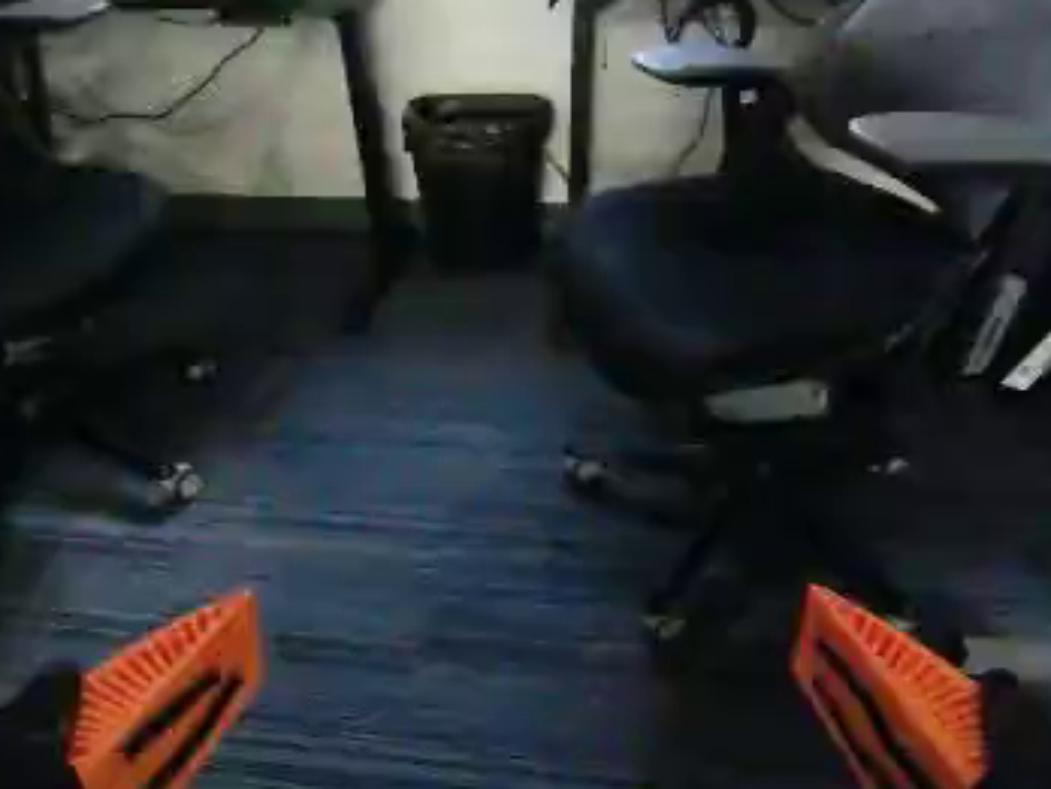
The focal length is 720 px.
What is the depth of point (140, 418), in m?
1.527
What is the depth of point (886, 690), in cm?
13.9
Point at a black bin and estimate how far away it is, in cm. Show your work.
Pixel: (475, 143)
Endpoints: (478, 95), (478, 270)
Size in the image = 270 − 95 = 175 px
Actual size ≈ 43.5 cm
Depth = focal length × actual size / size in the image = 720 × 43.5 / 175 = 179.0 cm
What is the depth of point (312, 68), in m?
1.917
